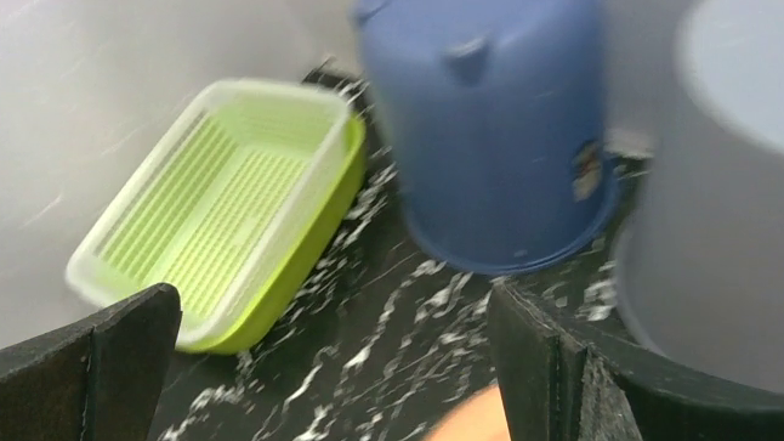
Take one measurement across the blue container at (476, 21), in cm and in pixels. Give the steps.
True size: about 19.0 cm
Edge pixels: (375, 114), (602, 94)
Size in pixels = sqrt((602 - 375)^2 + (114 - 94)^2) = 228 px
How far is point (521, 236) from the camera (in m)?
0.518
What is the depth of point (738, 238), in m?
0.311
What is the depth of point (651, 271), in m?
0.425
